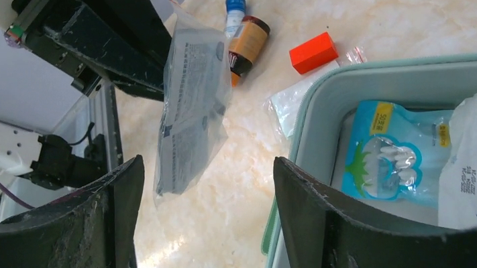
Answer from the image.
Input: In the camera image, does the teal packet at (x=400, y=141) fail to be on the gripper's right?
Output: no
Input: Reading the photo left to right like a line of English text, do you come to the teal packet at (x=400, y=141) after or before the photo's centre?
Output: after
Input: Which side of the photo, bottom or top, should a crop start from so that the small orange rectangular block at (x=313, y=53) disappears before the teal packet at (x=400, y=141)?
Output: top
